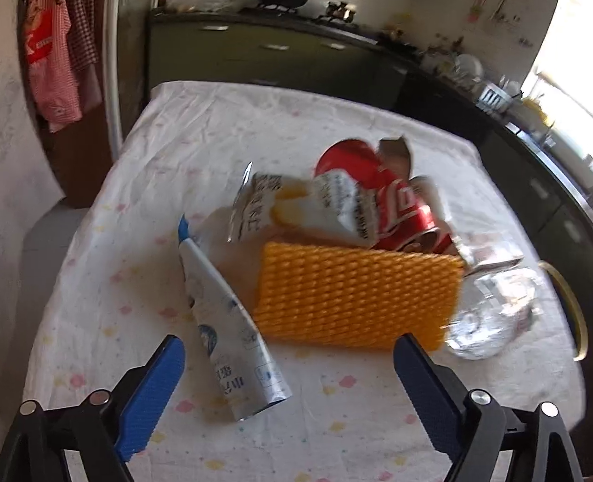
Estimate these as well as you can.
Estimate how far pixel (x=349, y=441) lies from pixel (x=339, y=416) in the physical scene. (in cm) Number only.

1.7

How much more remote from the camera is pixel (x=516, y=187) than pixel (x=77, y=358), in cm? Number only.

63.8

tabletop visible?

yep

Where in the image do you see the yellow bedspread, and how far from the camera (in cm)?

not in view

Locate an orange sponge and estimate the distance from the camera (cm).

(x=357, y=301), 15.9 centimeters

